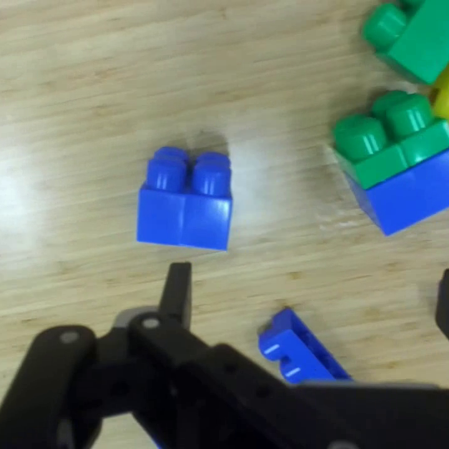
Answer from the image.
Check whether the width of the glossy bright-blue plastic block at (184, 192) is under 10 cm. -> Yes.
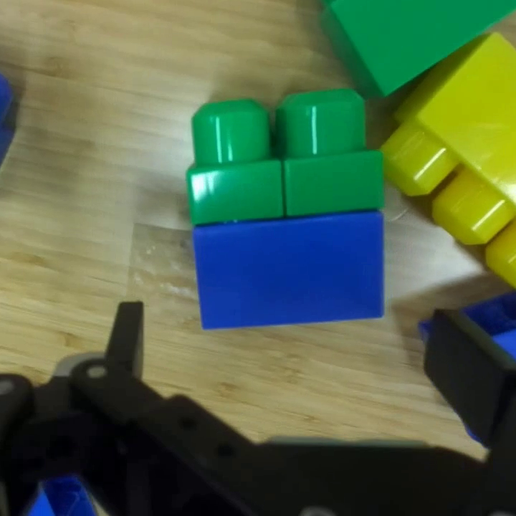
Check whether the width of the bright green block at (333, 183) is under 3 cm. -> Yes.
